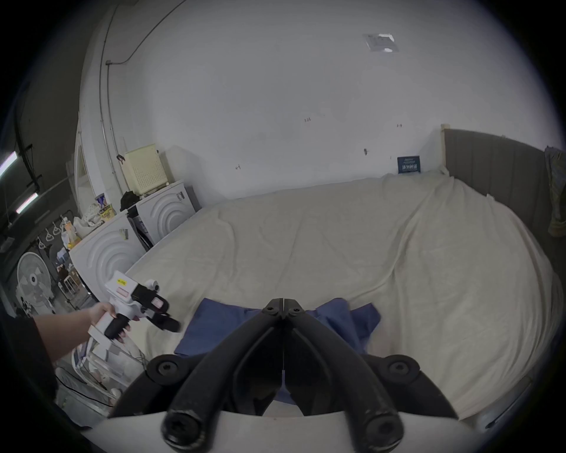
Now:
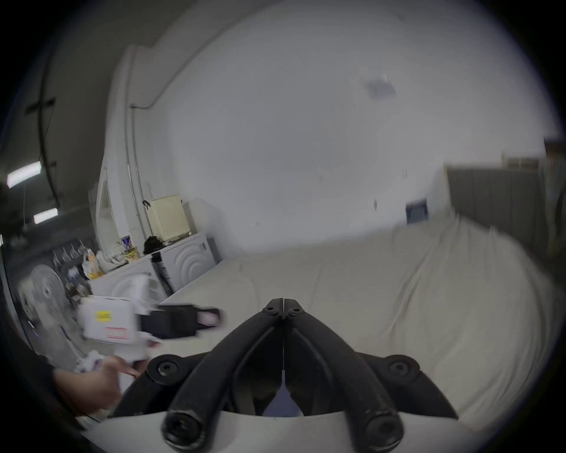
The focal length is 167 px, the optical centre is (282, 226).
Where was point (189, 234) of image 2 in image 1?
[166, 184]
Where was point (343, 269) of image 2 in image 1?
[330, 211]
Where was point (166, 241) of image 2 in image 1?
[143, 195]
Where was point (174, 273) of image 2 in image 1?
[151, 226]
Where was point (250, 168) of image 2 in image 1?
[231, 109]
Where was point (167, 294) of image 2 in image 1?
[145, 249]
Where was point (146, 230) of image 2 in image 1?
[122, 185]
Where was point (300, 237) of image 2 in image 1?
[283, 181]
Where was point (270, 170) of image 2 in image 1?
[253, 110]
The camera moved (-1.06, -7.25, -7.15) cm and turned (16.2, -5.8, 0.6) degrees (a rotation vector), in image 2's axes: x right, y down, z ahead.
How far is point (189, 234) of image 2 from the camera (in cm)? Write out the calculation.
Match in image 1: (166, 184)
Lens distortion: too large to triangulate
Estimated depth ≈ 169.5 cm
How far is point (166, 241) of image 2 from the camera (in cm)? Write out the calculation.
Match in image 1: (143, 195)
Lens distortion: too large to triangulate
Estimated depth ≈ 141.7 cm
